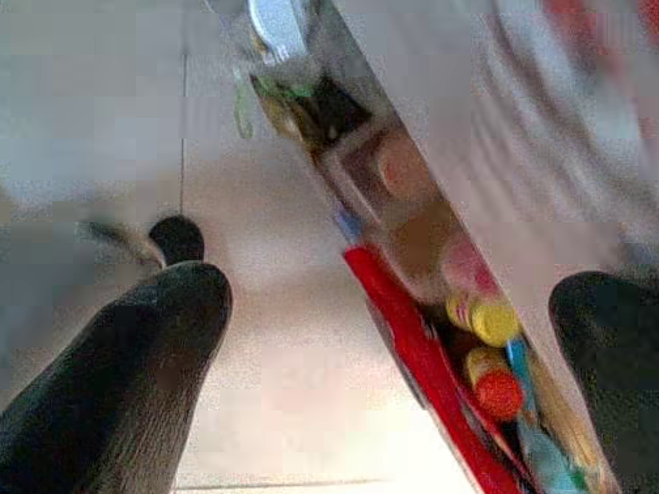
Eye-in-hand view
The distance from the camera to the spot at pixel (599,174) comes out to 8.8 centimetres.
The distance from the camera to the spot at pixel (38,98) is 57.2 centimetres.
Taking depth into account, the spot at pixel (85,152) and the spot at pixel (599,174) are 59.9 centimetres apart.
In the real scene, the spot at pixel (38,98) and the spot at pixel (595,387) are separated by 62.9 centimetres, point to point.
